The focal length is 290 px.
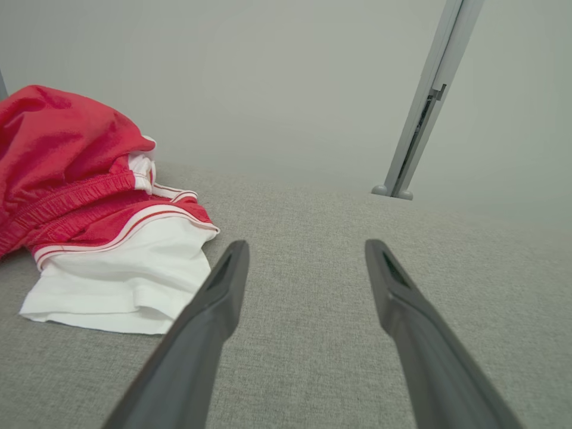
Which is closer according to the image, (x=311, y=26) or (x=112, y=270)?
(x=112, y=270)

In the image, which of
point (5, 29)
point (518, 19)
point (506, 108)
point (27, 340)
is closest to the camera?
point (27, 340)

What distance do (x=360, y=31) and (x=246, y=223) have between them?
1.700 ft

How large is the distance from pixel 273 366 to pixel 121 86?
2.536 feet

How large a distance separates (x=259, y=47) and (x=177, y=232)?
1.800ft

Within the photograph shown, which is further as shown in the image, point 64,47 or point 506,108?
point 64,47

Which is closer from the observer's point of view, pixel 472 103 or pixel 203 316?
pixel 203 316

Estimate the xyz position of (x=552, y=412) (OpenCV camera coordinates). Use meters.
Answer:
(0.178, 0.134, 0.166)

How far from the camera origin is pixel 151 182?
1.035ft

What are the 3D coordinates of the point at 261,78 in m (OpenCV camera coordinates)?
(-0.054, -0.305, 0.675)

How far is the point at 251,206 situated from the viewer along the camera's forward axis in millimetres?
347

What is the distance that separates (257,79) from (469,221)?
0.534 metres

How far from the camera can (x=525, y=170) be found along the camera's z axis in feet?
2.272

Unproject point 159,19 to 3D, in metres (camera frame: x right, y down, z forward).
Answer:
(-0.262, -0.408, 0.640)

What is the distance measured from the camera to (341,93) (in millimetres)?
666

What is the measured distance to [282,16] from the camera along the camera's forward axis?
0.606 metres

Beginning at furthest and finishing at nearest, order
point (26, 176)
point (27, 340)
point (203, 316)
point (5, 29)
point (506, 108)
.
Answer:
point (5, 29) > point (506, 108) > point (26, 176) > point (27, 340) > point (203, 316)

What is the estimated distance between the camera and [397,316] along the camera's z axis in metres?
0.073

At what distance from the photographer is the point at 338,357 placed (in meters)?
0.191

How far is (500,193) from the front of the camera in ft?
2.412

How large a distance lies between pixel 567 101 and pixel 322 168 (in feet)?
1.933

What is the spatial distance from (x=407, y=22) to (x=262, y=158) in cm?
44.0

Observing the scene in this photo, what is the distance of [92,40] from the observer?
68.0 centimetres
